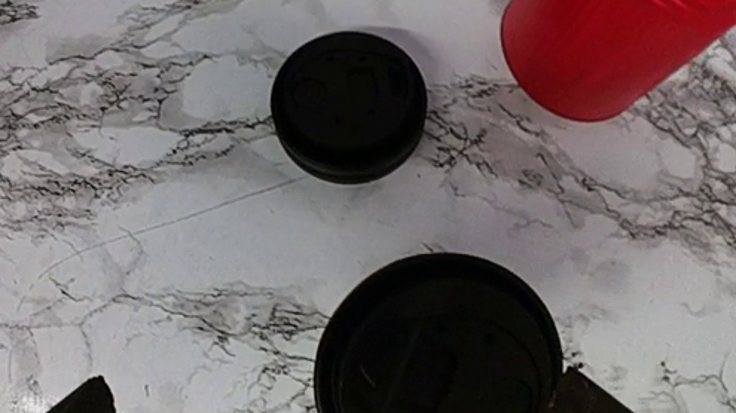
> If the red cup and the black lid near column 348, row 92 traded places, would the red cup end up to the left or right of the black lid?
left
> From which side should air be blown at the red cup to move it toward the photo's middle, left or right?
right
